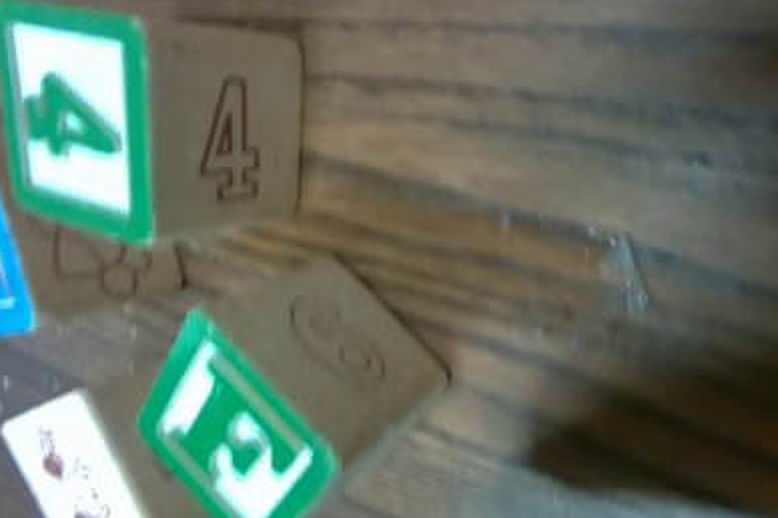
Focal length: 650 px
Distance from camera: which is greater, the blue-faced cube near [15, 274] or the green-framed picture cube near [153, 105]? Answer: blue-faced cube
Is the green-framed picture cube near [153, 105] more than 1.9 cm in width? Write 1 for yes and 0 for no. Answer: 1
